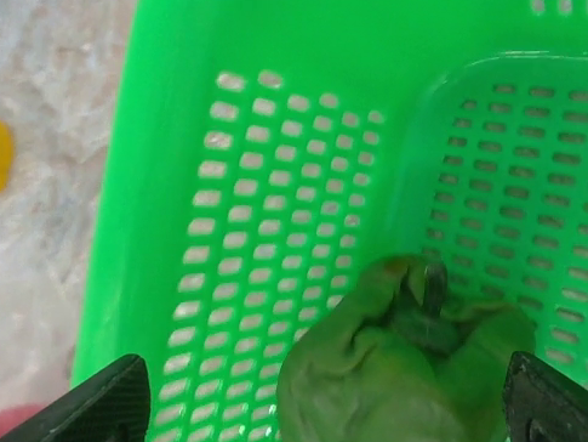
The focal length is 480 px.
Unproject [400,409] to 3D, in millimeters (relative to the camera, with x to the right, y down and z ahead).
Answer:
(23, 41, 104)

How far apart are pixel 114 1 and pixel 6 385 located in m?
0.259

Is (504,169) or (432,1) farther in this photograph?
(504,169)

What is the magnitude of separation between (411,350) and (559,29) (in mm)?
101

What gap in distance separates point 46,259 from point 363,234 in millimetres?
224

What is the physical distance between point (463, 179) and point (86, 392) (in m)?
0.127

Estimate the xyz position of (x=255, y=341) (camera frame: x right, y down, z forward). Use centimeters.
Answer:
(-1.1, 3.6, 14.3)

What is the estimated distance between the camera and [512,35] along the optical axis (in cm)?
14.0

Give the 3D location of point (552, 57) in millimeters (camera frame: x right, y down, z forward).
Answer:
(80, -51, 141)

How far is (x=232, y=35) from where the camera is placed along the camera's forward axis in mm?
110

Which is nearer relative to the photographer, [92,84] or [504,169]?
[504,169]

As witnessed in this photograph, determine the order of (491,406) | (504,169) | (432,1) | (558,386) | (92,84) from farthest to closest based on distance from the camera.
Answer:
(92,84) > (504,169) > (432,1) > (491,406) > (558,386)

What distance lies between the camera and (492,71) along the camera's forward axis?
151 mm

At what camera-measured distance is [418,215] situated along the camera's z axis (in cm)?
16.5

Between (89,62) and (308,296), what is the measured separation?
0.208m

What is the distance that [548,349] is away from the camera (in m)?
0.144

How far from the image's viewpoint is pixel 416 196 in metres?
0.165

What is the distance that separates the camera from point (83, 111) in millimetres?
279

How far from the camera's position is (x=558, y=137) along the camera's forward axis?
0.141 meters

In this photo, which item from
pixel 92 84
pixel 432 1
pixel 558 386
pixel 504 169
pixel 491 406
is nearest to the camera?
pixel 558 386

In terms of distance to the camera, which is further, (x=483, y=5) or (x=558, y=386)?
(x=483, y=5)

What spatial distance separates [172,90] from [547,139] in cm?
11.2

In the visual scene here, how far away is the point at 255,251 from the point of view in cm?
13.5
